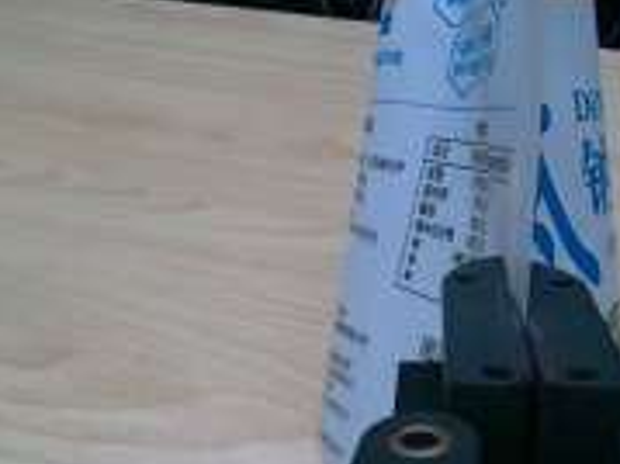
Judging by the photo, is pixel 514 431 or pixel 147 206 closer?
pixel 514 431

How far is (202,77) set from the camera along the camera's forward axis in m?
0.468

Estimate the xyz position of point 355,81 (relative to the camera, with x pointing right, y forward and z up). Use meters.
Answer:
(0.028, 0.444, 0.086)

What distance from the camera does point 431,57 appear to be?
5.13 inches

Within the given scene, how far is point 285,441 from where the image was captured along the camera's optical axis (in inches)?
8.89

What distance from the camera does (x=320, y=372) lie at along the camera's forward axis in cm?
24.8

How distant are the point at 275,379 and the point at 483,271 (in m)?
0.149

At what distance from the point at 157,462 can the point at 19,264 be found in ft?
0.431

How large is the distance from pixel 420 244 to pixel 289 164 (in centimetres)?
23.6

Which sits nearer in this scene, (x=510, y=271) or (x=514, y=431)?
(x=514, y=431)

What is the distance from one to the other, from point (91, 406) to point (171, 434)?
0.031 m

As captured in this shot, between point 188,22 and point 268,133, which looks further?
point 188,22

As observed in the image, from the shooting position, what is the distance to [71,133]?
0.422 metres

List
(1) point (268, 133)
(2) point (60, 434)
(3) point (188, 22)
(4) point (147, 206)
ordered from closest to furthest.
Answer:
(2) point (60, 434) → (4) point (147, 206) → (1) point (268, 133) → (3) point (188, 22)

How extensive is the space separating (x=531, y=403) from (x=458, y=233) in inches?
2.10

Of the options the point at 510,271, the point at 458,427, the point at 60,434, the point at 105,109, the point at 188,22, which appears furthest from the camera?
the point at 188,22

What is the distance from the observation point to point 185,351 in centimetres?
26.6

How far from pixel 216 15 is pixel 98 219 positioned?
0.261 m

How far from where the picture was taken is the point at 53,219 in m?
0.351

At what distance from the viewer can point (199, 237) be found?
324 millimetres

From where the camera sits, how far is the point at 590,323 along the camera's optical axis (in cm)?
8.5

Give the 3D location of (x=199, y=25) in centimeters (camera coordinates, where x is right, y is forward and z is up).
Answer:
(-7.1, 54.6, 13.9)

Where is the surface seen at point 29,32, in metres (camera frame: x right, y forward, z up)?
(-0.185, 0.565, 0.133)
